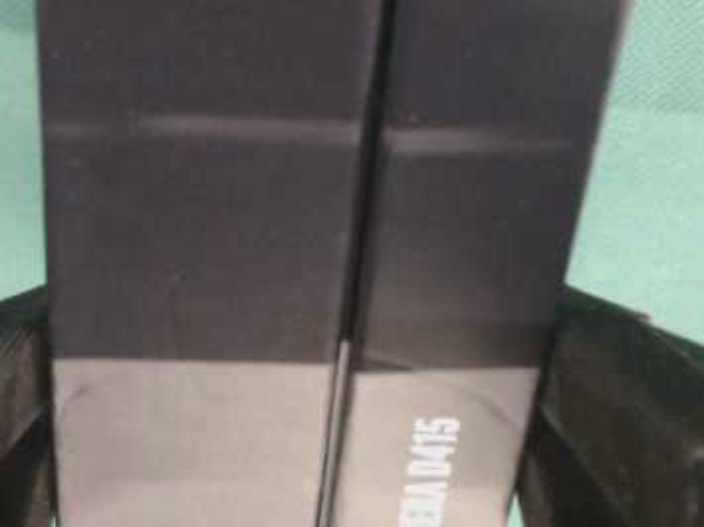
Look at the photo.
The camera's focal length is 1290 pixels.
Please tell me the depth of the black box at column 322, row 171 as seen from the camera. 123 millimetres from the camera.
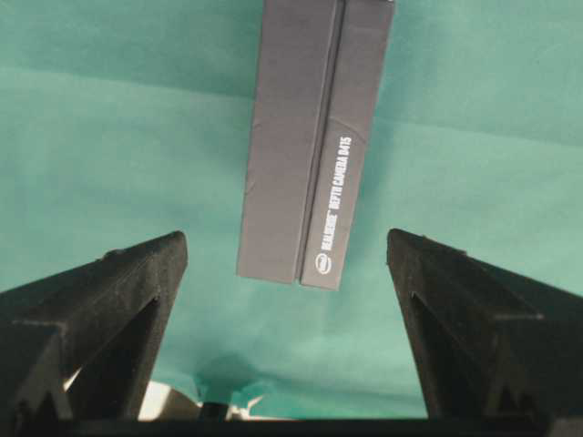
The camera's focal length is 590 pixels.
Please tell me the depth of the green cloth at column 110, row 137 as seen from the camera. 375 millimetres from the camera.
